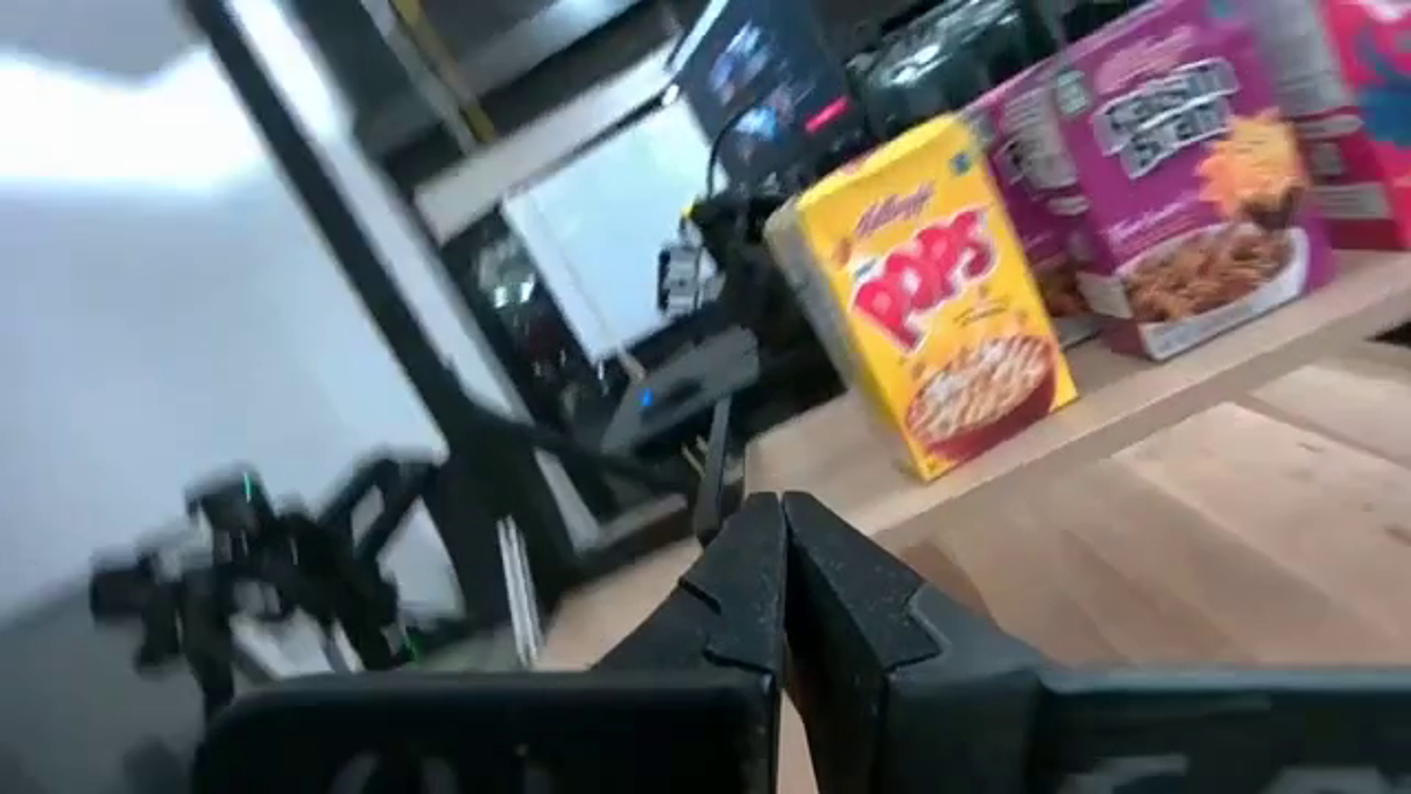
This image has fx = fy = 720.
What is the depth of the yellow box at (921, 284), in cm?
28.3
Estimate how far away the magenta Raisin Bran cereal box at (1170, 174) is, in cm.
25.0
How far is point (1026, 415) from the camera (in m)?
0.29
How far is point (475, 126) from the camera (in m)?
3.66
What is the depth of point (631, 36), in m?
3.52
